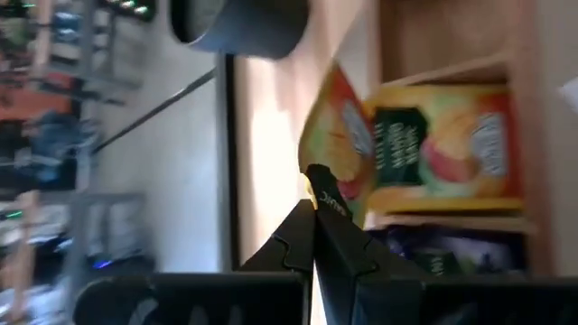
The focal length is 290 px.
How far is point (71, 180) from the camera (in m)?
3.49
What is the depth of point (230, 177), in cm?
34.4
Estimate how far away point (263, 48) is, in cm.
28.0
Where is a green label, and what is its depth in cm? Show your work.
Pixel: (400, 123)
Edge pixels: (400, 108), (402, 184)
Span in pixels = √((402 − 400)² + (184 − 108)²) = 76 px
True span ≈ 4.1 cm
Depth = focal length × true span / span in pixels = 290 × 4.1 / 76 = 15.6 cm
